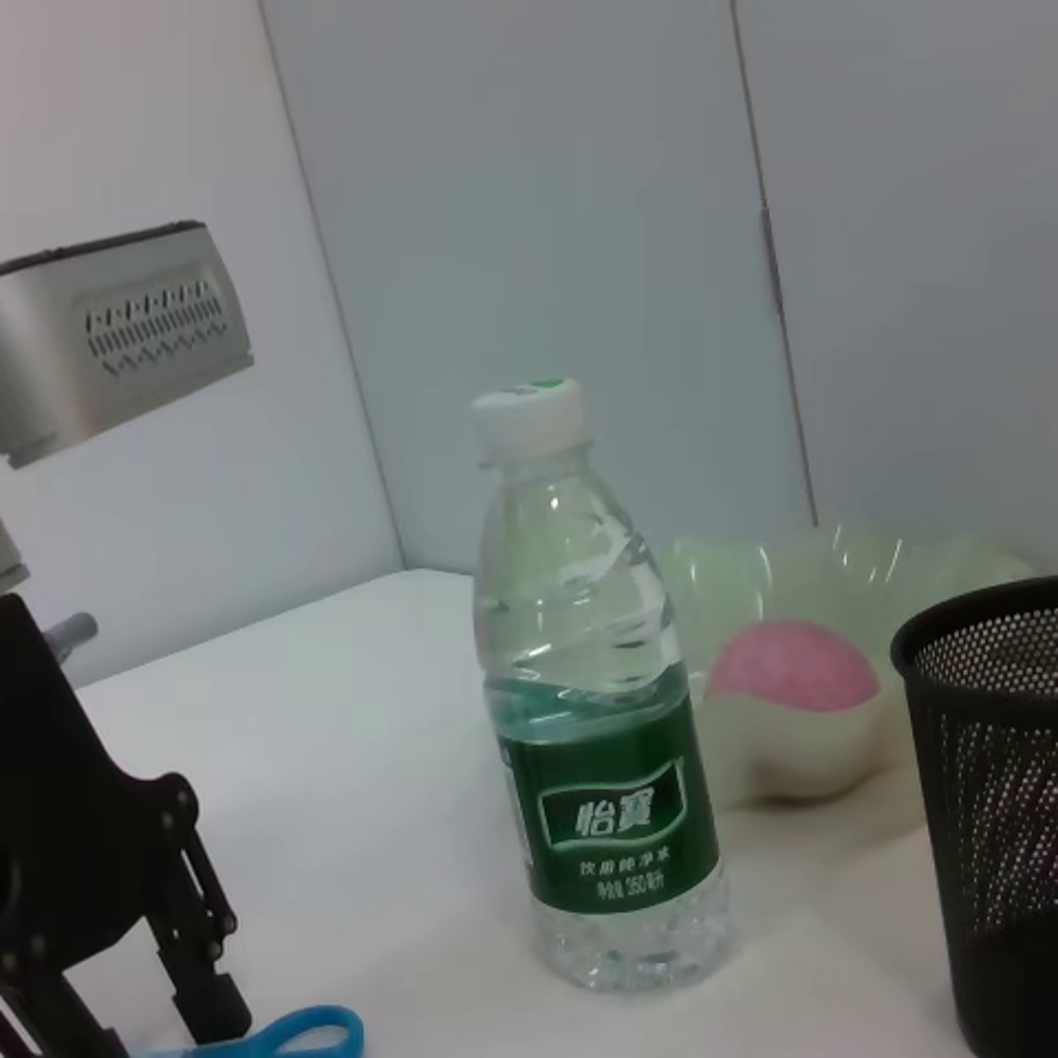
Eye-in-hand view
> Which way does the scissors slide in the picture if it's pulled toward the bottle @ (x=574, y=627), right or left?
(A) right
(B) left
(A) right
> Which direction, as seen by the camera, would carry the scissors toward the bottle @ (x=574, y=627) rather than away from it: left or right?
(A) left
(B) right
(B) right
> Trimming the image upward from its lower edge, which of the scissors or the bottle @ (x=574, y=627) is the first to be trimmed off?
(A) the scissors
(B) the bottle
(A) the scissors
